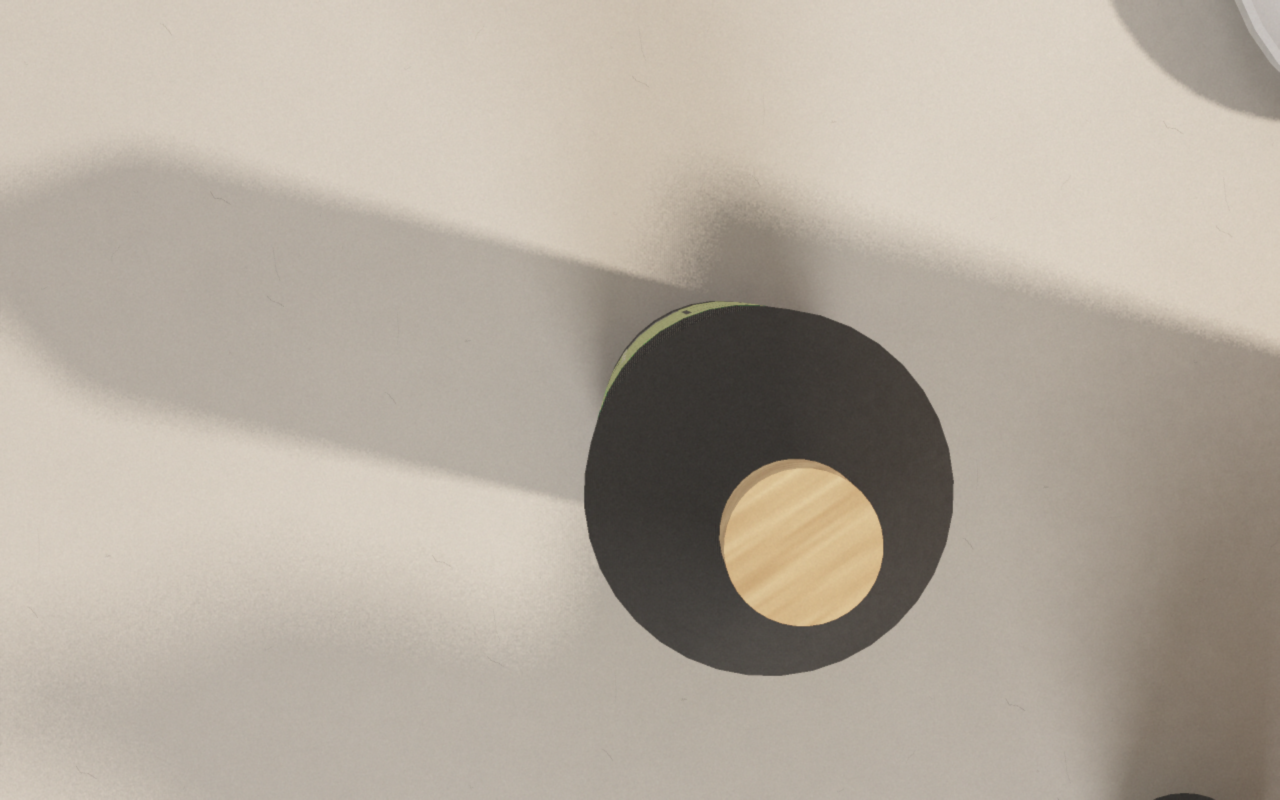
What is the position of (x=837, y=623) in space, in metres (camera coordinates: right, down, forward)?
(0.043, 0.049, 0.349)

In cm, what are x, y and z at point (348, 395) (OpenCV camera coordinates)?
(-11.1, -0.2, 60.9)

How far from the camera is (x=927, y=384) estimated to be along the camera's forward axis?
1.999 ft

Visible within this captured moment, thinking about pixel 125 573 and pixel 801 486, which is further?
pixel 125 573

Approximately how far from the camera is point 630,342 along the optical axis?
1.986 feet

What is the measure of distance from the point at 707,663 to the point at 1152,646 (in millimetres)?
301

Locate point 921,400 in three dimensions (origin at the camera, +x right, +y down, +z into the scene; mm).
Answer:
(66, 0, 372)

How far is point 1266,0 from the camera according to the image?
58.6 centimetres

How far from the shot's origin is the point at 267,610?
0.615 metres

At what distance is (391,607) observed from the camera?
0.615m

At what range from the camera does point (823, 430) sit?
0.333 meters

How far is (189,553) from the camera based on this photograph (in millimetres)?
613

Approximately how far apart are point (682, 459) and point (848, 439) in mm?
36

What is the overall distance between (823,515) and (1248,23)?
352 mm

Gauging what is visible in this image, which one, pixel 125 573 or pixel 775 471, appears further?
pixel 125 573

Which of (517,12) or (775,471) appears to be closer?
(775,471)

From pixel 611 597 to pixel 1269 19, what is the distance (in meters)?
0.326

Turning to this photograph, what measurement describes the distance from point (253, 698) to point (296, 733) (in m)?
0.021

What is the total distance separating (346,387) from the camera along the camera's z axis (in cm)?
60.9

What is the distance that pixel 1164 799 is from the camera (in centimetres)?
61.7

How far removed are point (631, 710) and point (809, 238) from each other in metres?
0.194
